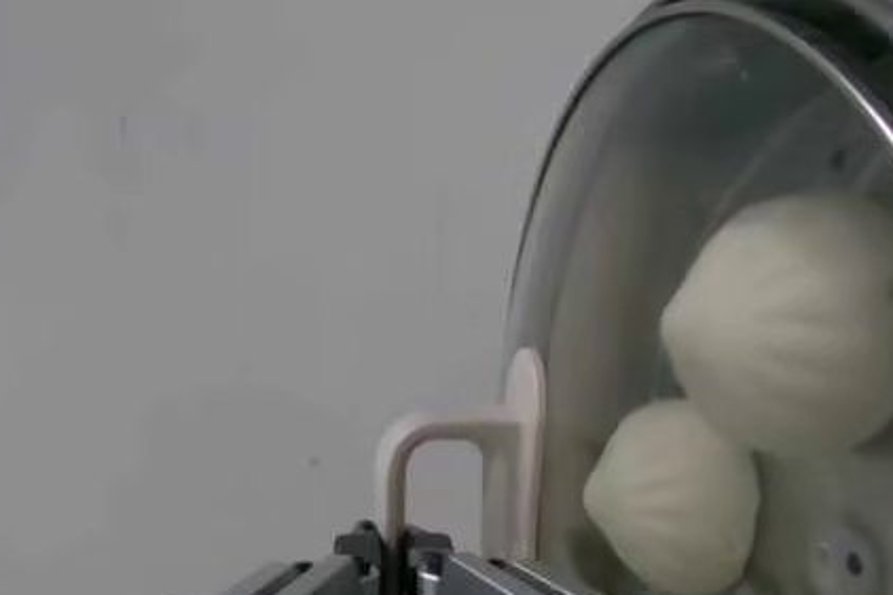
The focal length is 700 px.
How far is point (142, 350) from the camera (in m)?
0.481
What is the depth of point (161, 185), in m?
0.474
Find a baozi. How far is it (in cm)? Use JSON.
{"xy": [796, 318], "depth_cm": 17.9}
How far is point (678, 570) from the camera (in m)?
0.257
